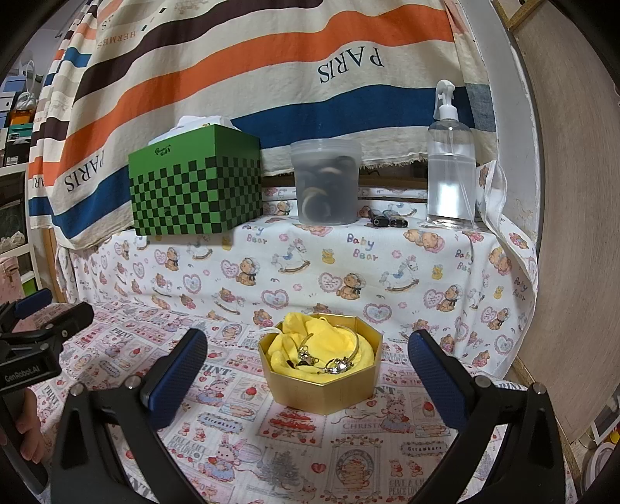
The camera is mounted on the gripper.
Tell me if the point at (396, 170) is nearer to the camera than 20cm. no
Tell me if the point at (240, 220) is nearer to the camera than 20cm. no
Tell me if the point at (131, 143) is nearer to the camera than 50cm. yes
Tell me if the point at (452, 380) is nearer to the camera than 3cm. no
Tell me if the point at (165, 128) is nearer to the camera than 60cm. yes
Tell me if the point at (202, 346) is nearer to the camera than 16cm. yes
